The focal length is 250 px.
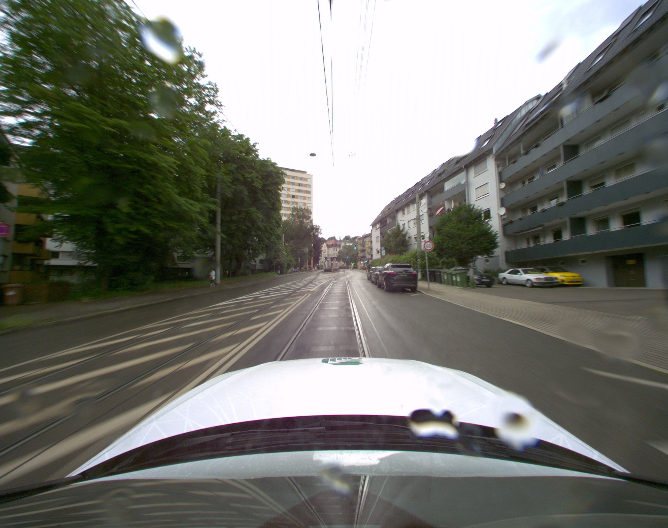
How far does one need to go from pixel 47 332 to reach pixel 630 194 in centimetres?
2650

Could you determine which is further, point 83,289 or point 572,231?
point 572,231

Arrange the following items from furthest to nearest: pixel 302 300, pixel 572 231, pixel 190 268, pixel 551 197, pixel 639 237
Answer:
pixel 190 268 > pixel 551 197 > pixel 572 231 > pixel 639 237 > pixel 302 300

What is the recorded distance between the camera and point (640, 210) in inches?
593

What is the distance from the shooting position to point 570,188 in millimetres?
18430

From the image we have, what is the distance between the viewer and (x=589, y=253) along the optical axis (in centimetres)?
1815

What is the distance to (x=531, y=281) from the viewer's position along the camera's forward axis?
17.9 m

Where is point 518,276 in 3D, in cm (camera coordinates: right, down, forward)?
(1385, 104, 1930)

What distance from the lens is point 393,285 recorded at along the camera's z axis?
1440 cm

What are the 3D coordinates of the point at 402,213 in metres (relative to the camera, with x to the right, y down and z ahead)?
(11.69, -8.84, 46.05)

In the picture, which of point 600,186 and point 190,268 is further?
point 190,268

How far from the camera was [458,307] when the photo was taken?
9.35 meters

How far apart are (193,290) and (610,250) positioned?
2849cm

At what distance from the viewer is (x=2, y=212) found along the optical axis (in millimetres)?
20882

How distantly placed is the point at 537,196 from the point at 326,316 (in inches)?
964

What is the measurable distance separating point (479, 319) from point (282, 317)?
581 centimetres

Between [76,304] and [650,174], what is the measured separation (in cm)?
2936

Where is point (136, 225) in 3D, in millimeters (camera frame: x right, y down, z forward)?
(-9774, -1781, 12082)

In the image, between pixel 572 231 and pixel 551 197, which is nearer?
pixel 572 231

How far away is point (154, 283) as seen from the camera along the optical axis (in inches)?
748

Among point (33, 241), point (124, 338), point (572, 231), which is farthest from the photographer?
point (33, 241)

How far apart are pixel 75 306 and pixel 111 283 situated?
3901mm

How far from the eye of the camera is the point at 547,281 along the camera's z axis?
17202 millimetres
